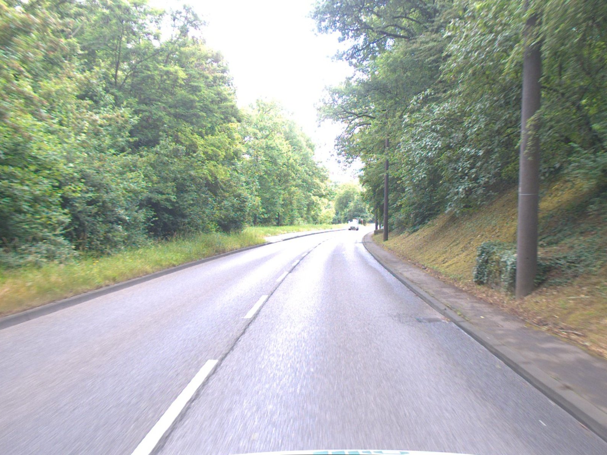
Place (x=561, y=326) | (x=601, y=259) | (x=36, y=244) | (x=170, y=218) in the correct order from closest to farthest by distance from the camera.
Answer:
(x=561, y=326) → (x=601, y=259) → (x=36, y=244) → (x=170, y=218)

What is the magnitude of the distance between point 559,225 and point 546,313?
5.17m

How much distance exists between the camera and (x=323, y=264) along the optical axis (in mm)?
23334

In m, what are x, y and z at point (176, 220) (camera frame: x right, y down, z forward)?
(-4.98, -0.27, 24.33)

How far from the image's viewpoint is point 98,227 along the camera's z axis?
1655 cm

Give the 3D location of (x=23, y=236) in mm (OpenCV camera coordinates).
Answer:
(-5651, 181, 12632)

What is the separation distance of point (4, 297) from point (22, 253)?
2.88 m

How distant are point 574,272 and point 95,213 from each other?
11202 mm

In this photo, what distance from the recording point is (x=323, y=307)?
11.4 meters

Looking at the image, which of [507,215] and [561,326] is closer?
[561,326]

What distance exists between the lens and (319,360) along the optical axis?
273 inches

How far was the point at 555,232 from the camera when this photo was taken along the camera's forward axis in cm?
1355

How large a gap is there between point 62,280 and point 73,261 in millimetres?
2109

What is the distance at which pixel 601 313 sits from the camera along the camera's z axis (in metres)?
8.29

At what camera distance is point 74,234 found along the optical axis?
17.0 metres

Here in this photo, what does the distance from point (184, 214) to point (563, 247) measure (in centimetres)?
1692

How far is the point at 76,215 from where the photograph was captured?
15.1 m

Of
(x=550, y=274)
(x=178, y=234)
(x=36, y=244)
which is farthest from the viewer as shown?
(x=178, y=234)

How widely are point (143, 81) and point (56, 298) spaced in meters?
14.2

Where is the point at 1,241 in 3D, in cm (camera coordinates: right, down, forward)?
(-592, 27, 1230)

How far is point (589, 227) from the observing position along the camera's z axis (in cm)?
1191

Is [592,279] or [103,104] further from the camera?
[103,104]

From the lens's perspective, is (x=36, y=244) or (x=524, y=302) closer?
(x=524, y=302)
